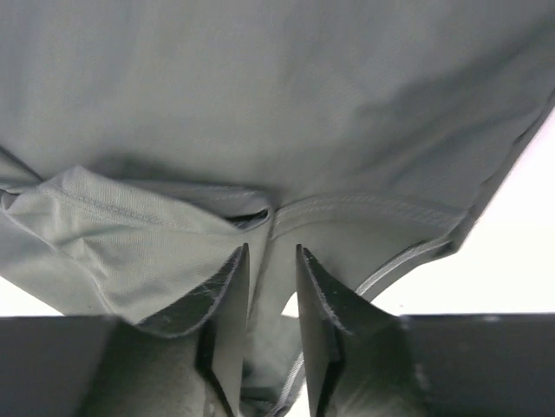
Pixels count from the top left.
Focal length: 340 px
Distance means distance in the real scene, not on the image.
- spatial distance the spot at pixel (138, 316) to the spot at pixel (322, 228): 5 in
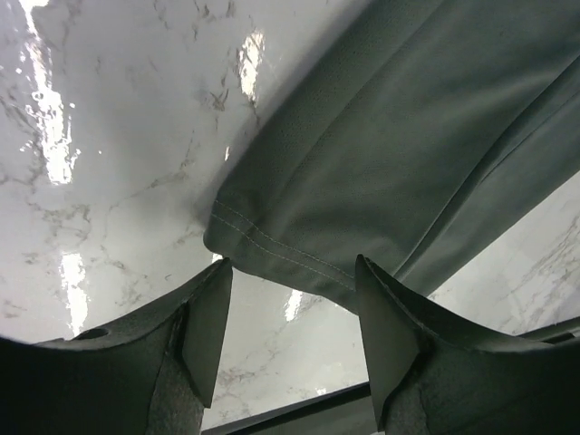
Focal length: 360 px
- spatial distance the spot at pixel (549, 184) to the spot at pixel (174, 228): 10 in
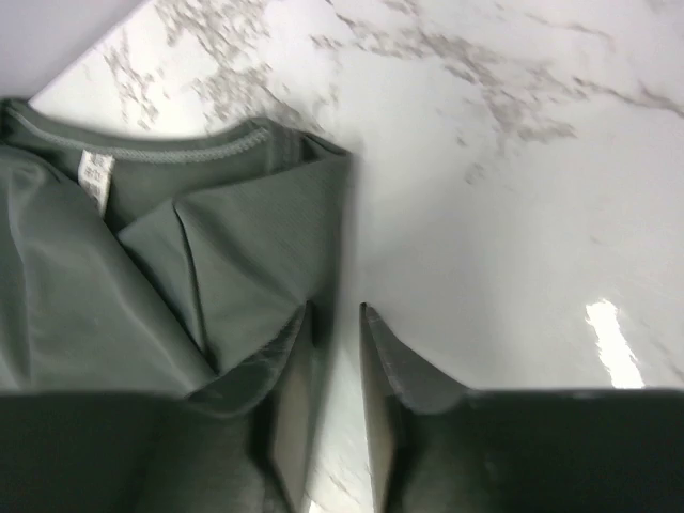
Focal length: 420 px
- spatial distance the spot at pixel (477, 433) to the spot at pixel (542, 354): 4 in
